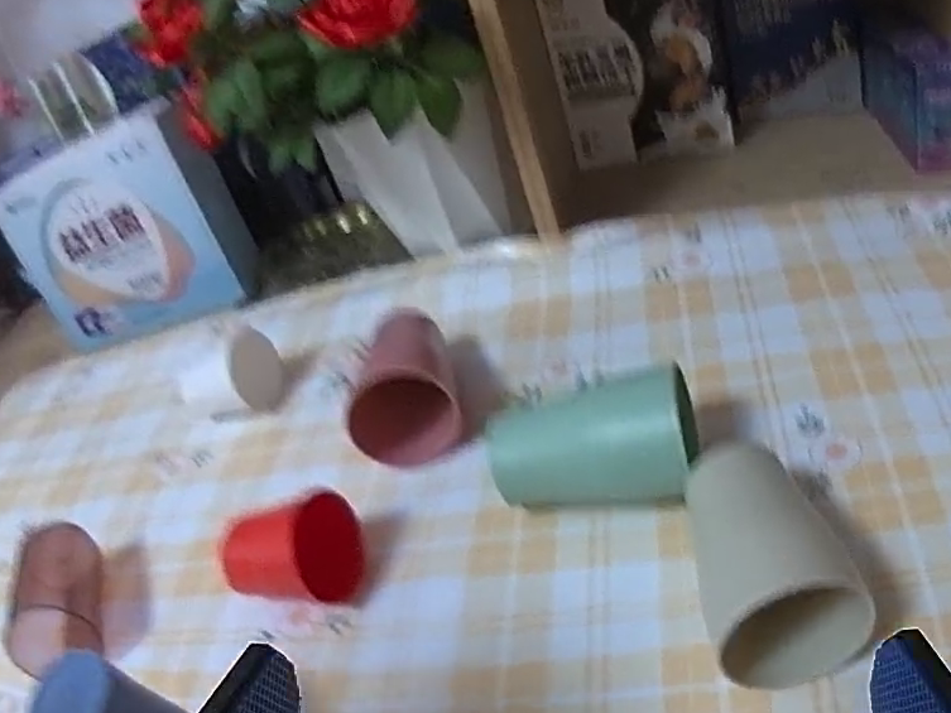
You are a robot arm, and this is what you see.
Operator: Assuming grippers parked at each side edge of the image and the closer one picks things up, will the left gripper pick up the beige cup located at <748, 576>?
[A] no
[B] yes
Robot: A
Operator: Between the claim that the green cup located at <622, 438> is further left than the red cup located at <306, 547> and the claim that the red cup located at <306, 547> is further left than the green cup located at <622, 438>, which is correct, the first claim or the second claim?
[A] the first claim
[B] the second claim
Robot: B
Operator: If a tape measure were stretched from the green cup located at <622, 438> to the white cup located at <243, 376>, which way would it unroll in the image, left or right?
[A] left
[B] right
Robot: A
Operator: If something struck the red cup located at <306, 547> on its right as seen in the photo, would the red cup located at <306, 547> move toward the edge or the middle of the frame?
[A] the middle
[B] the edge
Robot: B
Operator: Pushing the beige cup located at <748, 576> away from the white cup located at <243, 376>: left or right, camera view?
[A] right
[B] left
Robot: A
